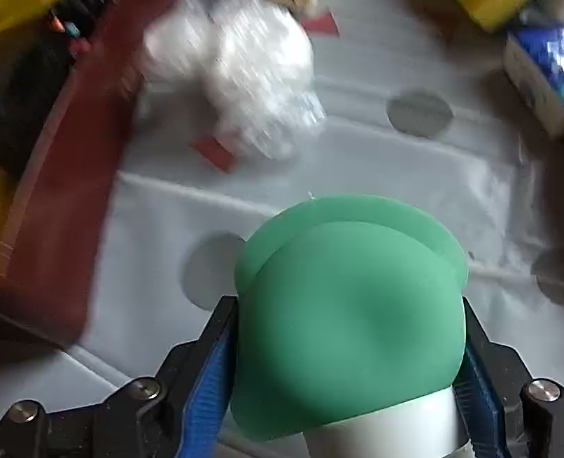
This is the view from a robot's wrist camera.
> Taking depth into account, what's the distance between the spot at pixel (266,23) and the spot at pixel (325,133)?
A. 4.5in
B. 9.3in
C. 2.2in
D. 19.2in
C. 2.2in
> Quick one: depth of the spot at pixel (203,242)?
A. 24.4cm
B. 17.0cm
B. 17.0cm
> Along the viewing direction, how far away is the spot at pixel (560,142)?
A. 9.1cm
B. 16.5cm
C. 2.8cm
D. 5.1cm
B. 16.5cm
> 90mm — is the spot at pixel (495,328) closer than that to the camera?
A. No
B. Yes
A. No
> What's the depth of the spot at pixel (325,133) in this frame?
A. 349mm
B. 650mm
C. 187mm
C. 187mm
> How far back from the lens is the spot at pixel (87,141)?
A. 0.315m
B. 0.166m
B. 0.166m
